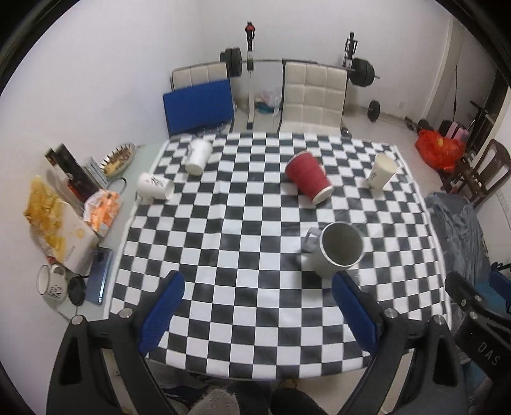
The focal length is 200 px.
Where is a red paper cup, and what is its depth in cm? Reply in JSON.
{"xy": [304, 170], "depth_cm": 43.8}
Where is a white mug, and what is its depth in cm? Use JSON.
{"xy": [199, 149], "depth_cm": 51.2}
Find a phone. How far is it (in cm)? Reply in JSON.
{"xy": [96, 281], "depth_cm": 36.7}
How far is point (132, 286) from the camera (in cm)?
37.2
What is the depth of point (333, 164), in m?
0.54
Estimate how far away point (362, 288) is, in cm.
35.5
